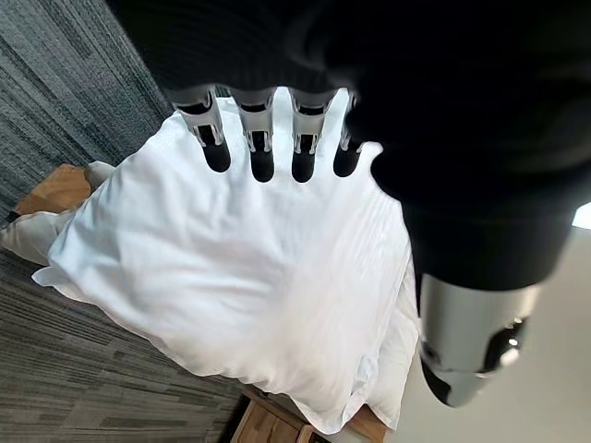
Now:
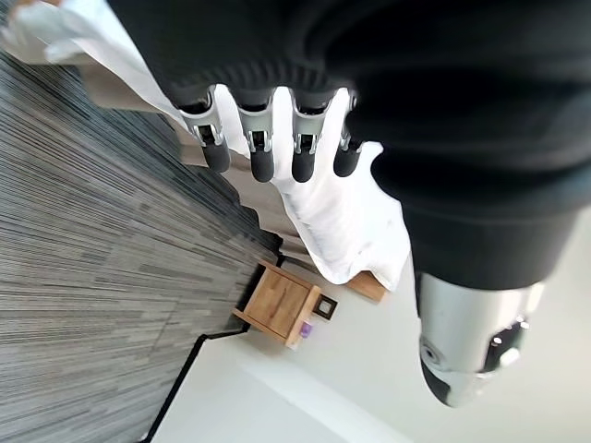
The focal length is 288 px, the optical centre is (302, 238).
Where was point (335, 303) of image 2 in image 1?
[329, 442]
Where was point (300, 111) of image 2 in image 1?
on the gripper
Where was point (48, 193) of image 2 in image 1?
[17, 356]
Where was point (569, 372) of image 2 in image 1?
out of view
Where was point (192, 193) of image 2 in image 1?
hidden
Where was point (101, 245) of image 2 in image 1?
[63, 402]
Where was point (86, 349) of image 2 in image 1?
out of view
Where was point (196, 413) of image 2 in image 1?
out of view
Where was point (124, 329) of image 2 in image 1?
out of view
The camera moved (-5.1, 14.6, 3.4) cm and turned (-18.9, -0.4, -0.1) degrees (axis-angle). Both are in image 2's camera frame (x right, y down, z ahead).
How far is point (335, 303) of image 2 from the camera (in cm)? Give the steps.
In image 1: (329, 442)
Lens distortion: small
Corrected for the turn = (329, 442) rotated by (18.9, 0.4, 0.1) degrees = (327, 323)
Shift in y = 323 - 303 = 20 px
Pixels from centre = 323 - 238 = 85 px
Depth = (focal length × move down - pixels from centre × move ahead) / shift = (288 × 14.6 - 85 × 3.4) / 20 = (4204.8 - 289) / 20 = 3915.8 / 20 = 195.8 cm
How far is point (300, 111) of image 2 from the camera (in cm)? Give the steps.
In image 1: it moves with the camera, so can't triangulate
Depth by eye ≈ 13.1 cm
